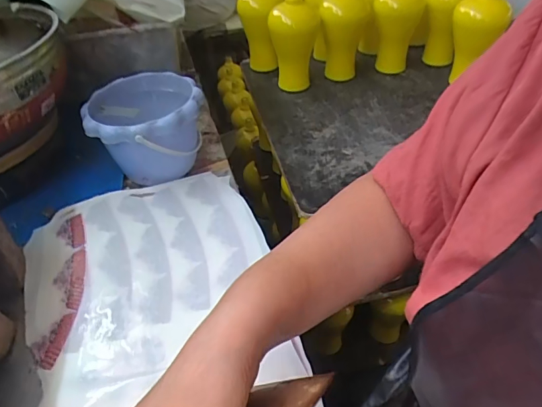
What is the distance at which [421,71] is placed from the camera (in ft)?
3.387

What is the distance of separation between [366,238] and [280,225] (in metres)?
0.815

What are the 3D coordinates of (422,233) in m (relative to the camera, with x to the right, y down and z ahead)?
(0.121, 0.024, 0.347)

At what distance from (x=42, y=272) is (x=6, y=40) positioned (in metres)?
0.418

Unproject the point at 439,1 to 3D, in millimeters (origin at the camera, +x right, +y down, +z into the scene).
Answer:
(374, -447, 961)

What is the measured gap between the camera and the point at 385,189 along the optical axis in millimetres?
367

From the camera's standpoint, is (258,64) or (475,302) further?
(258,64)

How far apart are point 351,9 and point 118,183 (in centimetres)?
67.0

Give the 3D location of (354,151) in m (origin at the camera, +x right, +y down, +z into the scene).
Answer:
(0.155, -0.096, 0.799)

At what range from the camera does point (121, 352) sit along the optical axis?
1.408 ft

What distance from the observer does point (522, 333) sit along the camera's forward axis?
0.207 metres

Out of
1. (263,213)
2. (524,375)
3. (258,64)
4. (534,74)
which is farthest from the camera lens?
(263,213)

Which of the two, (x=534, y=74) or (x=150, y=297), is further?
(x=150, y=297)

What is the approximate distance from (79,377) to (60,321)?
7.6 cm

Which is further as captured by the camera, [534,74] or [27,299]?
[27,299]

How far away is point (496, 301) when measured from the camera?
0.227 metres

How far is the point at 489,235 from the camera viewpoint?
0.798 ft

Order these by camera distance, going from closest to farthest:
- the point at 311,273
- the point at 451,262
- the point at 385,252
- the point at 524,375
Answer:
the point at 524,375, the point at 451,262, the point at 311,273, the point at 385,252

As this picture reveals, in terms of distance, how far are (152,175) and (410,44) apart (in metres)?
0.771

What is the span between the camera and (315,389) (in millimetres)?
261

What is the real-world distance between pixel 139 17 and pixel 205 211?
0.397 metres

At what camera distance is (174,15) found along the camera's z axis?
0.741m

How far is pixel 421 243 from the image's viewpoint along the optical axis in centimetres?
35.6
